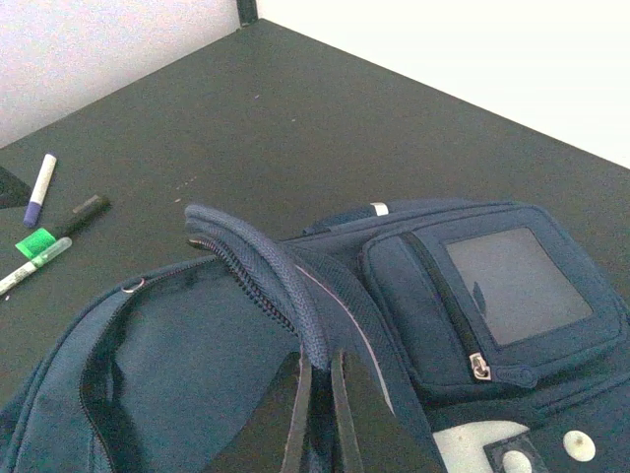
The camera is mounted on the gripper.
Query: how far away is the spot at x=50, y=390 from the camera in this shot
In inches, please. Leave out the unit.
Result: 8.8
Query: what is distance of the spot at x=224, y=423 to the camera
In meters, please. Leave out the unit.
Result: 0.208
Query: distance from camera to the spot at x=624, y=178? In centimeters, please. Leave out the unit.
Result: 47.0
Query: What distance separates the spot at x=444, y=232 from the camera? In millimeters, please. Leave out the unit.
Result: 302
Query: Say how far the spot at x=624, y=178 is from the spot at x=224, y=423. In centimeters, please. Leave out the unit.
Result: 53.6
